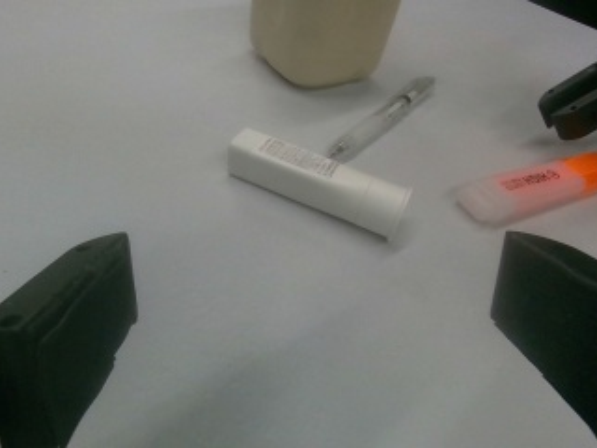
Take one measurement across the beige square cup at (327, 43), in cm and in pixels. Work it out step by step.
Real span ≈ 9.4 cm
Edge pixels: (252, 43), (385, 43)
Span in pixels = 385 − 252 = 133 px
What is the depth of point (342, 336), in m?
0.156
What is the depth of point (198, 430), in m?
0.126
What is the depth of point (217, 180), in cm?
20.6
